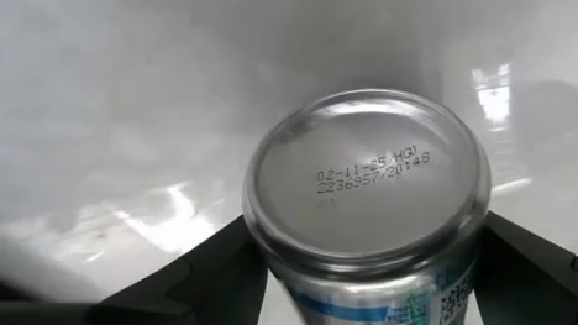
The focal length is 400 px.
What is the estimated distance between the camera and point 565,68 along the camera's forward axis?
0.098 metres

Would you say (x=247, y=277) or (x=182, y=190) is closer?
(x=247, y=277)

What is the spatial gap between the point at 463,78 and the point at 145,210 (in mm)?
111

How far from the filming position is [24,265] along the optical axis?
16.5 centimetres

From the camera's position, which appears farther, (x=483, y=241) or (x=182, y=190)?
(x=182, y=190)

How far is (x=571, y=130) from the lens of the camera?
0.113 m

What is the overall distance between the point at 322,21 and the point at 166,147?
6.0 cm

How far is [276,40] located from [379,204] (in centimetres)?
4.6

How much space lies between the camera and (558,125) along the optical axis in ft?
0.367

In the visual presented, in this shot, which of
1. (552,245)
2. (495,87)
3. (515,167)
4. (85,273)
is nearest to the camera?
(552,245)

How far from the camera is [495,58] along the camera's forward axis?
3.79 inches

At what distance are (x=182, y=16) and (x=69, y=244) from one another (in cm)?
10.7

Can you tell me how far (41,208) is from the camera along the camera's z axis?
14.0 cm

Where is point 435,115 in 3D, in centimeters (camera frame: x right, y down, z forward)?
(3.3, -1.1, 8.8)

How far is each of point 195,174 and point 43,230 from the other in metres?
0.065

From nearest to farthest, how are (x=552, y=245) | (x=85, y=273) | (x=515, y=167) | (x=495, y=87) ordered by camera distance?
(x=552, y=245), (x=495, y=87), (x=515, y=167), (x=85, y=273)

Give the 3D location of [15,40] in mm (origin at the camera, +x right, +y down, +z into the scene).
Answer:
(-63, -28, 95)

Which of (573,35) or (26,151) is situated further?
(26,151)

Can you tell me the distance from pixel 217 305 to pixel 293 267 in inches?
0.63

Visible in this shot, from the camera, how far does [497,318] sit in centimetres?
7.9

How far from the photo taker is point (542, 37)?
0.301ft

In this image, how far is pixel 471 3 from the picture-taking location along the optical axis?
86 millimetres

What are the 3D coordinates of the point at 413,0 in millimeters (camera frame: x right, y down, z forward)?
(28, -36, 86)
